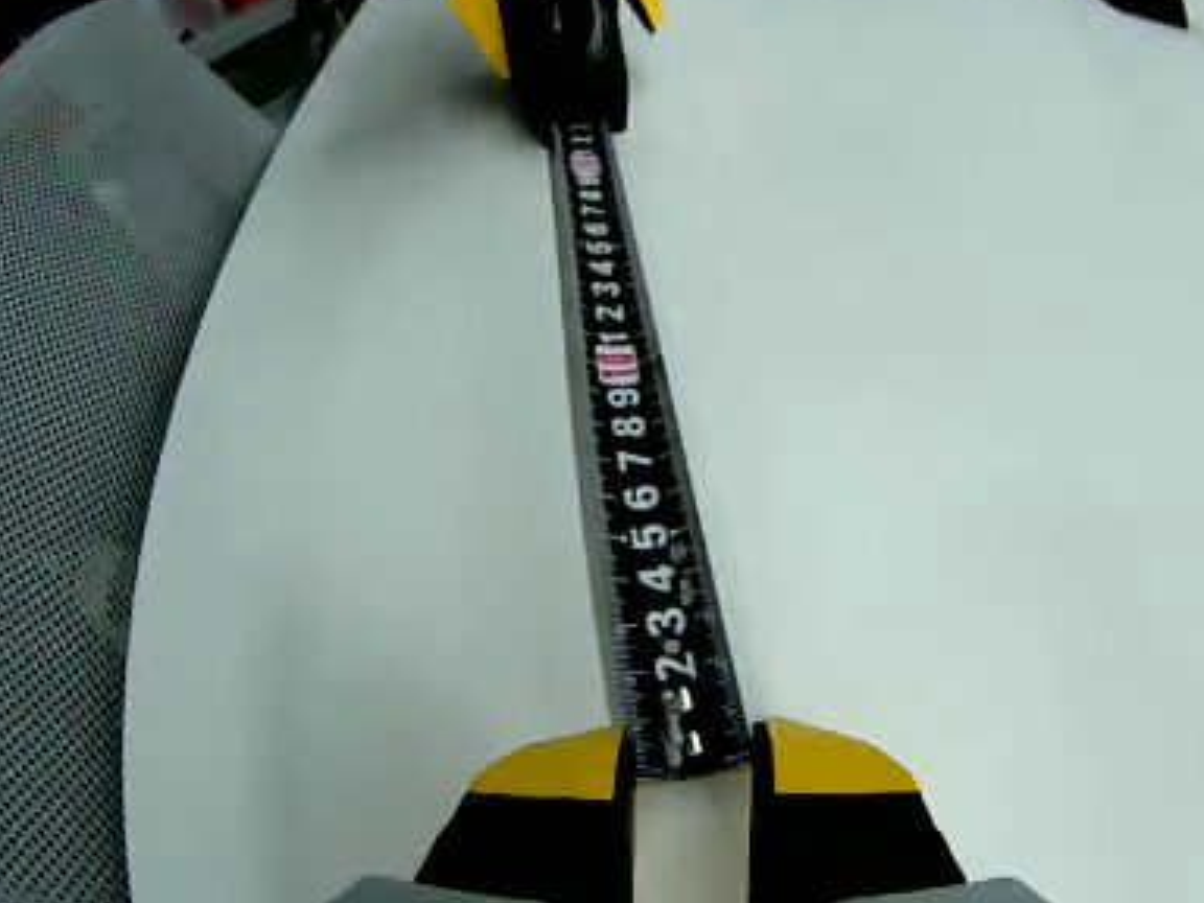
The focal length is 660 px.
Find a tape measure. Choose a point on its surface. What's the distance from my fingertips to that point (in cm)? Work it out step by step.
Where the fingertips would meet: at (714, 703), depth: about 12.5 cm
Tape measure: at (681, 713), depth: about 11.8 cm
Ahead = object depth - fingertip depth = 11.8 - 12.5 = -0.7 cm
Right of the fingertips: about -0.7 cm
Down from the fingertips: about -0.2 cm
Straight-line distance = sqrt(ahead^2 + right^2 + down^2) = sqrt((-0.7)^2 + (-0.7)^2 + (-0.2)^2) = 1.0 cm
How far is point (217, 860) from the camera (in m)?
0.107
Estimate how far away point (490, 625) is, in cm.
14.6
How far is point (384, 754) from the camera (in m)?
0.128
